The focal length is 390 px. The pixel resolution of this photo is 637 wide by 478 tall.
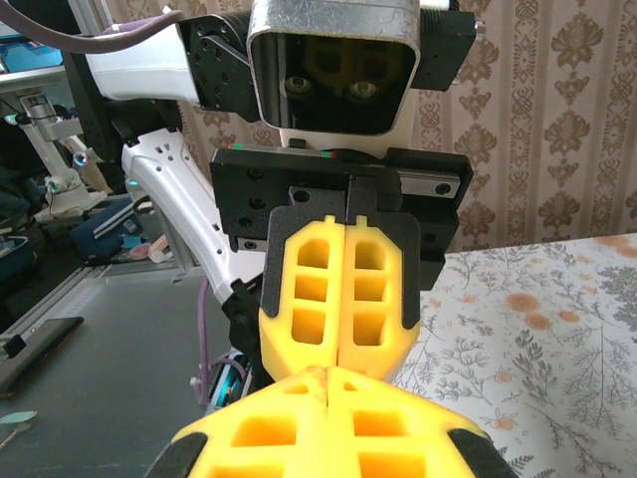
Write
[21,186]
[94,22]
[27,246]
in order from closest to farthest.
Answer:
1. [94,22]
2. [27,246]
3. [21,186]

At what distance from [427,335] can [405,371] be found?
66 mm

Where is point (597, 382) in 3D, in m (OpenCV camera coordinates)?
(0.284, 0.148, 0.395)

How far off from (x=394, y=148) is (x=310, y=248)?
0.059 metres

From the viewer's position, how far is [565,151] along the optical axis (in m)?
0.632

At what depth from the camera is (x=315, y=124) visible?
12.4 centimetres

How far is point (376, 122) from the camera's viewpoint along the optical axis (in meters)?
0.121

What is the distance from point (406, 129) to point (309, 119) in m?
0.049

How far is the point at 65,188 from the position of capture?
46.00 inches

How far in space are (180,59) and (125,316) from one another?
1.747 ft

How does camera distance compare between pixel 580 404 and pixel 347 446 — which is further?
pixel 580 404

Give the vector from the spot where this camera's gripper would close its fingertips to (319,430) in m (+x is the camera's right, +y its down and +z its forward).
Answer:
(-0.001, -0.004, -0.030)

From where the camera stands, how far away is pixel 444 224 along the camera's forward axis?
164 millimetres

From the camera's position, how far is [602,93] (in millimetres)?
586

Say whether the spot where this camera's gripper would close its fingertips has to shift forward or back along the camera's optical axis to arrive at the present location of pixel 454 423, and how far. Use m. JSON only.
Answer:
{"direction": "back", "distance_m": 0.029}

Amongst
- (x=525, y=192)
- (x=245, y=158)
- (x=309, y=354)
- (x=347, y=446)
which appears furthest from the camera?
(x=525, y=192)

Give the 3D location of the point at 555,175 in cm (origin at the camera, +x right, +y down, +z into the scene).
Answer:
(39.7, -10.7, 65.3)

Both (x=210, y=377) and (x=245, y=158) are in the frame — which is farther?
(x=210, y=377)

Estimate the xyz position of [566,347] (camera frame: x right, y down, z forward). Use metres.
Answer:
(0.281, 0.124, 0.441)

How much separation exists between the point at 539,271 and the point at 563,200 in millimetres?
183

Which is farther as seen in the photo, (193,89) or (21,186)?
(21,186)

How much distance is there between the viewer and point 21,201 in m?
2.506

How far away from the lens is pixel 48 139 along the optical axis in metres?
0.731

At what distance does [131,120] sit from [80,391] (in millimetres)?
375

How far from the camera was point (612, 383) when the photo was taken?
0.391m

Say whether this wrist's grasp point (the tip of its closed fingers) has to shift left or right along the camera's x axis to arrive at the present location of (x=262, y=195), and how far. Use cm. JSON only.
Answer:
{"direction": "left", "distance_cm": 2.4}

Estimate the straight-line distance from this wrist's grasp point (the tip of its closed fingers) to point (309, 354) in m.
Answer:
0.022
